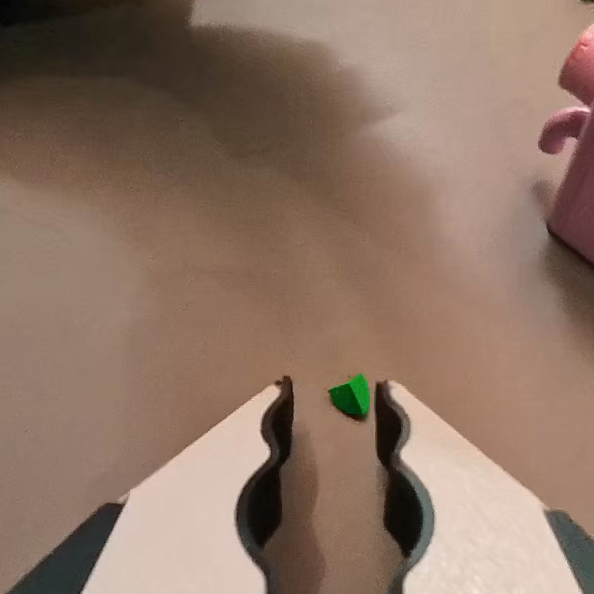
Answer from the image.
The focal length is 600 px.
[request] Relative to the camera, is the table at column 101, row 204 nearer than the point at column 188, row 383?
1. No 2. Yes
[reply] 1
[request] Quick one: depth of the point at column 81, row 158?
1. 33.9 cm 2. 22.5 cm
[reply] 2
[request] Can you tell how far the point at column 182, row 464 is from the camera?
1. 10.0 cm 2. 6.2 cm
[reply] 1
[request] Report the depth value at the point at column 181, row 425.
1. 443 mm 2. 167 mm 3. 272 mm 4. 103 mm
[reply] 2
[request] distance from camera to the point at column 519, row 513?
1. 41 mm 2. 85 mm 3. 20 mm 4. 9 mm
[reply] 2
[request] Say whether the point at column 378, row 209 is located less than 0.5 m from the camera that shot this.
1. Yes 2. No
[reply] 1
